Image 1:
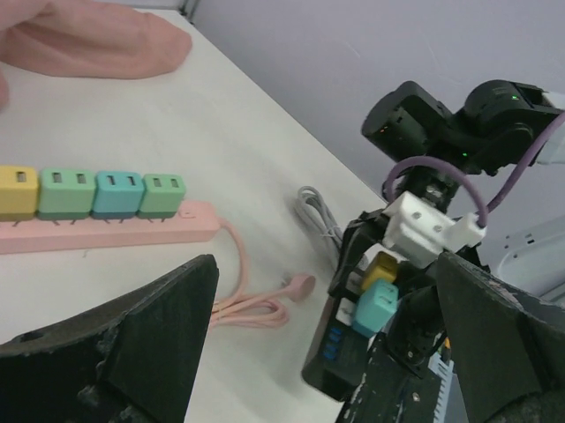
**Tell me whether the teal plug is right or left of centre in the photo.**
right

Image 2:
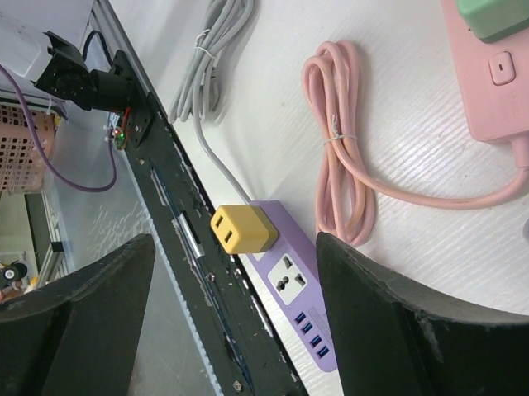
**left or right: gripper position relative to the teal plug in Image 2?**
left

